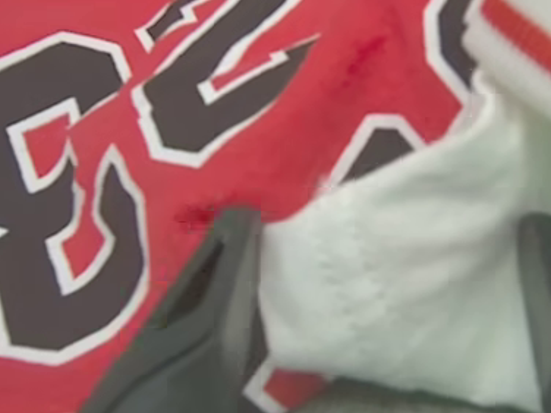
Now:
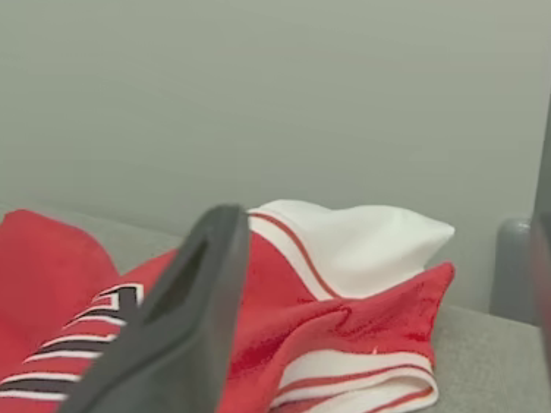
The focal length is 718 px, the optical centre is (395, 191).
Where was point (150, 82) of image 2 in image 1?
out of view
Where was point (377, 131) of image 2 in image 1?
out of view
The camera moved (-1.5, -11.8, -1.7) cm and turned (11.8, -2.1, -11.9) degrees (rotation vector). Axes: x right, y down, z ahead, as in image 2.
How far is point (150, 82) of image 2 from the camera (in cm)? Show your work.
Match in image 1: out of view, so can't triangulate
Depth: about 67.0 cm
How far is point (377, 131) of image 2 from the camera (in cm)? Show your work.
Match in image 1: out of view, so can't triangulate
Depth: about 60.2 cm
